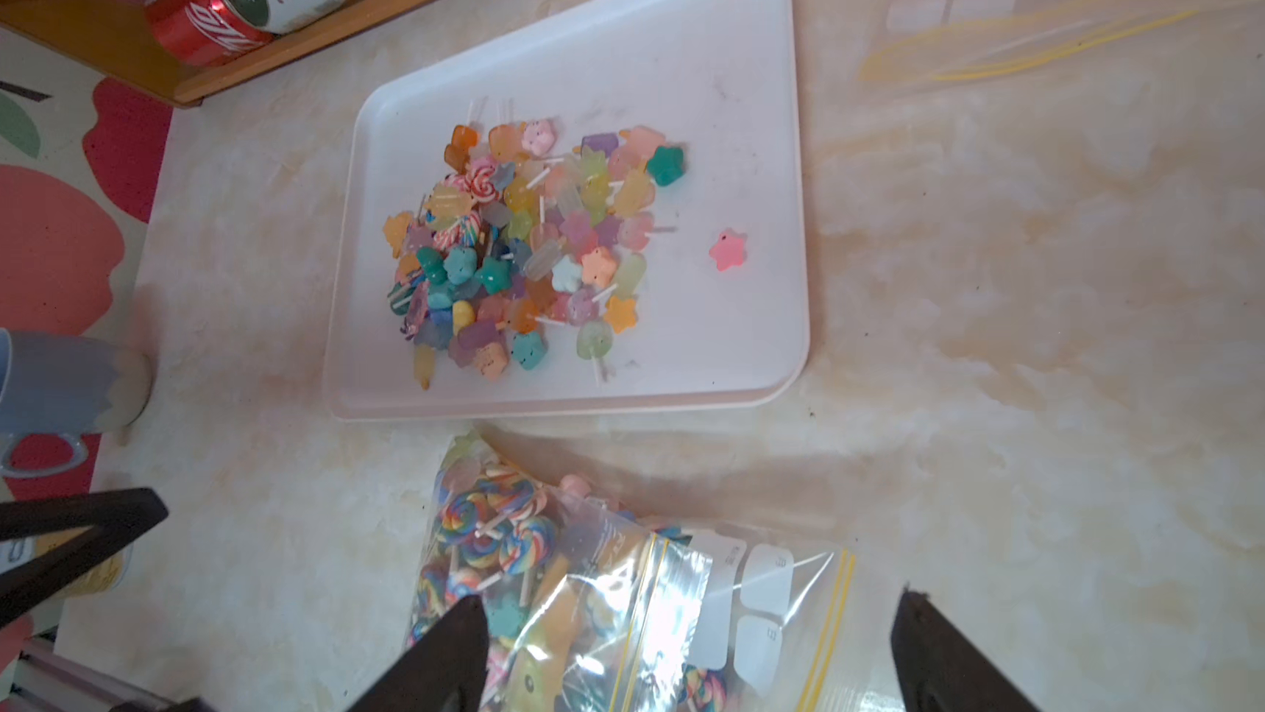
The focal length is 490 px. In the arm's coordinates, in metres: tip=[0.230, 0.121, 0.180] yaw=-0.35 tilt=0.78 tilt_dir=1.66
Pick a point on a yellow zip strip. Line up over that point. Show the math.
Yellow zip strip: at (811, 693)
Going straight down, the gripper lands at: (815, 528)
Offset right in the image ≈ -0.005 m
Offset up in the image ≈ -0.070 m
Image right, in the arm's axes = (cos(yaw), sin(yaw)) = (cos(-0.35), sin(-0.35)) = (0.939, -0.343)
Image up, in the arm's axes = (-sin(yaw), cos(yaw)) = (0.343, 0.939)
Move = offset right * image right + offset up * image up = -0.005 * (0.939, -0.343) + (-0.070) * (0.343, 0.939) = (-0.029, -0.064) m
Target = tip + move = (0.230, 0.121) + (-0.029, -0.064) = (0.201, 0.057) m
Distance to move = sqrt((-0.029)^2 + (-0.064)^2) = 0.070 m
Already lined up (within 0.02 m)? 0.070 >= 0.02, so no
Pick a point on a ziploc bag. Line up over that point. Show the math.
Ziploc bag: at (590, 589)
Going straight down, the gripper lands at: (815, 528)
Offset right in the image ≈ -0.098 m
Offset up in the image ≈ -0.025 m
Image right, in the arm's axes = (cos(yaw), sin(yaw)) = (cos(-0.35), sin(-0.35)) = (0.939, -0.343)
Image up, in the arm's axes = (-sin(yaw), cos(yaw)) = (0.343, 0.939)
Move = offset right * image right + offset up * image up = -0.098 * (0.939, -0.343) + (-0.025) * (0.343, 0.939) = (-0.101, 0.010) m
Target = tip + move = (0.230, 0.121) + (-0.101, 0.010) = (0.129, 0.131) m
Distance to move = sqrt((-0.101)^2 + 0.010^2) = 0.101 m
Already lined up (within 0.02 m)? 0.101 >= 0.02, so no
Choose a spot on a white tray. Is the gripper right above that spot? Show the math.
White tray: at (674, 55)
Going straight down, the gripper lands at: (815, 528)
Offset right in the image ≈ -0.078 m
Offset up in the image ≈ 0.278 m
Image right, in the arm's axes = (cos(yaw), sin(yaw)) = (cos(-0.35), sin(-0.35)) = (0.939, -0.343)
Image up, in the arm's axes = (-sin(yaw), cos(yaw)) = (0.343, 0.939)
Move = offset right * image right + offset up * image up = -0.078 * (0.939, -0.343) + 0.278 * (0.343, 0.939) = (0.022, 0.288) m
Target = tip + move = (0.230, 0.121) + (0.022, 0.288) = (0.252, 0.409) m
Distance to move = sqrt(0.022^2 + 0.288^2) = 0.289 m
Lined up (within 0.02 m)? 0.289 >= 0.02, so no
